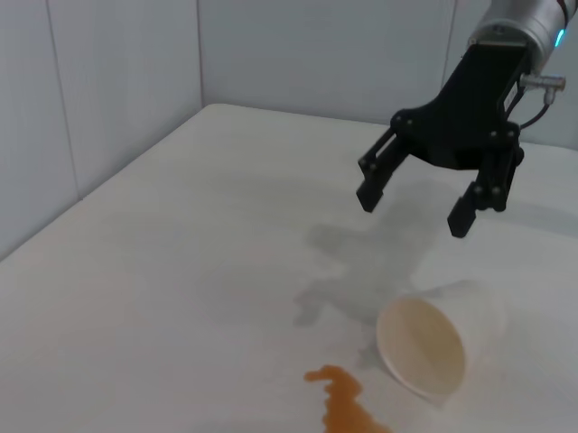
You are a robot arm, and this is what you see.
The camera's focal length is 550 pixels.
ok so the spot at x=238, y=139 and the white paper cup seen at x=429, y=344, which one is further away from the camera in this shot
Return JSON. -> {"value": "spot at x=238, y=139"}
